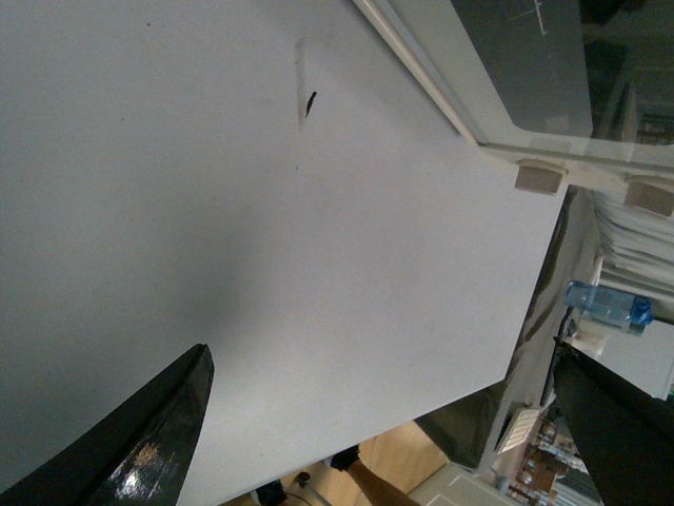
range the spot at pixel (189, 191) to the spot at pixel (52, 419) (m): 0.10
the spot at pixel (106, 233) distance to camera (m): 0.15
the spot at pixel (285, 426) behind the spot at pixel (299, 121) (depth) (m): 0.06
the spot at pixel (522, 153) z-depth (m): 0.30
